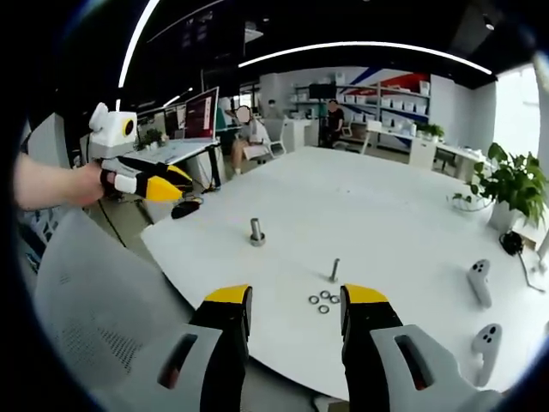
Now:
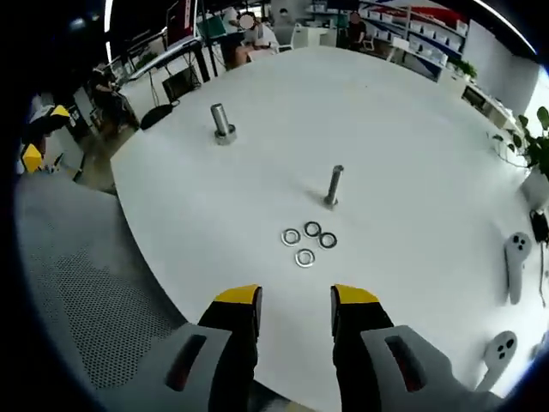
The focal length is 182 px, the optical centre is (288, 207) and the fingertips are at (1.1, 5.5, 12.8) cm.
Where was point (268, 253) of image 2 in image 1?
[301, 310]
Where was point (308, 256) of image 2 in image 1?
[325, 308]
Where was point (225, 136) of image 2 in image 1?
[257, 241]
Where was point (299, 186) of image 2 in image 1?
[312, 271]
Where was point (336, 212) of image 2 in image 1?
[337, 284]
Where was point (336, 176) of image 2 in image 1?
[336, 264]
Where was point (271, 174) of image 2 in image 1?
[294, 266]
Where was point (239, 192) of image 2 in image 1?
[275, 278]
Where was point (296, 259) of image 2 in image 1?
[318, 311]
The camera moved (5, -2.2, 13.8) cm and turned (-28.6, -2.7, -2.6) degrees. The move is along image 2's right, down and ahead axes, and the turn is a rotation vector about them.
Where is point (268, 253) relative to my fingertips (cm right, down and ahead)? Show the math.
Same point in image 1: (301, 310)
Lens distortion: too large to triangulate
Estimated depth ≈ 17.5 cm
Right of the camera ≈ -2.0 cm
Down from the camera ≈ 4.6 cm
From the fingertips = (right, down, depth) − fingertips = (-2.0, 4.6, 17.5) − (1.1, 5.5, 12.8) = (-3.1, -0.9, 4.7) cm
Would closing now pinch that exact spot? no
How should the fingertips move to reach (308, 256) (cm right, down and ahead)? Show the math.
Same point in image 1: (325, 308)
Lens distortion: too large to triangulate
Estimated depth ≈ 17.1 cm
Right of the camera ≈ 1.9 cm
Down from the camera ≈ 4.8 cm
From the fingertips = (right, down, depth) − fingertips = (1.9, 4.8, 17.1) − (1.1, 5.5, 12.8) = (0.8, -0.7, 4.3) cm
Would closing now pinch that exact spot? no
